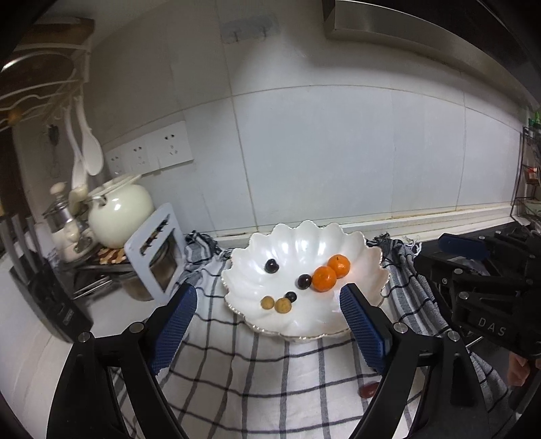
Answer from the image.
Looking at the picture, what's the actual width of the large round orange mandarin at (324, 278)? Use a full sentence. The width of the large round orange mandarin at (324, 278) is 4.6 cm.
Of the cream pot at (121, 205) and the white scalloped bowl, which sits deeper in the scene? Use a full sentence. Of the pair the cream pot at (121, 205) and the white scalloped bowl, the one farther out is the white scalloped bowl.
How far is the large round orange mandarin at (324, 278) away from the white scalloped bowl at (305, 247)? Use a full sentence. In the real scene, the large round orange mandarin at (324, 278) and the white scalloped bowl at (305, 247) are separated by 11.6 cm, point to point.
